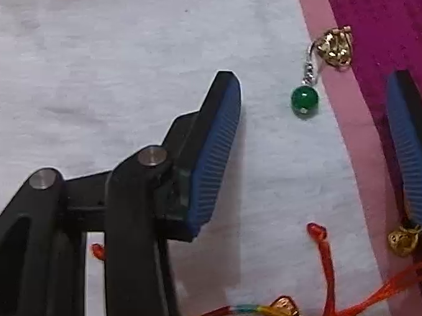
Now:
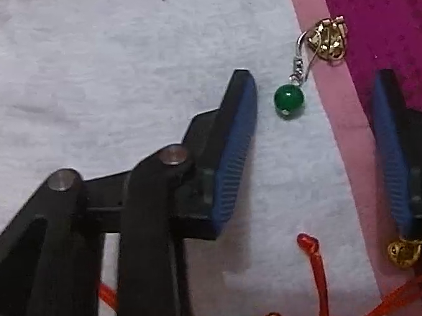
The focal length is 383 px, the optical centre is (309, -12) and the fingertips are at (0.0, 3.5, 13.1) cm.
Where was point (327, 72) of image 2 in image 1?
[335, 77]
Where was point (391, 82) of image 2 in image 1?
[408, 84]
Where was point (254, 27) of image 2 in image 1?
[267, 35]
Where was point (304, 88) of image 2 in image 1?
[317, 90]
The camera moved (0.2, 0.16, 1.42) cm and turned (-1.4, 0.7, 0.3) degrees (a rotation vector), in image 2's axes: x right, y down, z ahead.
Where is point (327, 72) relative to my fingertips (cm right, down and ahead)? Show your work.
Same point in image 1: (335, 77)
Lens distortion: small
Corrected for the turn = (335, 77) rotated by (1.4, -0.7, -0.3) degrees = (331, 67)
Shift in y = 67 - 72 = -5 px, too small to triangulate
Depth ~ 12.6 cm
Right of the camera = (x - centre x) * depth / focal length = (327 - 309) * 12.6 / 383 = 0.6 cm
Down from the camera = (y - centre y) * depth / focal length = (72 - (-12)) * 12.6 / 383 = 2.8 cm
From the fingertips = (right, down, depth) - fingertips = (0.6, 2.8, 12.6) - (0.0, 3.5, 13.1) = (0.6, -0.7, -0.5) cm
Between the fingers? yes
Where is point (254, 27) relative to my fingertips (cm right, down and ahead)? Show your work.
Same point in image 1: (267, 35)
Lens distortion: small
Corrected for the turn = (267, 35) rotated by (1.4, -0.7, -0.3) degrees = (263, 26)
Shift in x = 263 - 254 = 9 px, too small to triangulate
Depth ~ 13.2 cm
Right of the camera = (x - centre x) * depth / focal length = (254 - 309) * 13.2 / 383 = -1.9 cm
Down from the camera = (y - centre y) * depth / focal length = (27 - (-12)) * 13.2 / 383 = 1.3 cm
From the fingertips = (right, down, depth) - fingertips = (-1.9, 1.3, 13.2) - (0.0, 3.5, 13.1) = (-1.9, -2.2, 0.1) cm
Between the fingers? no
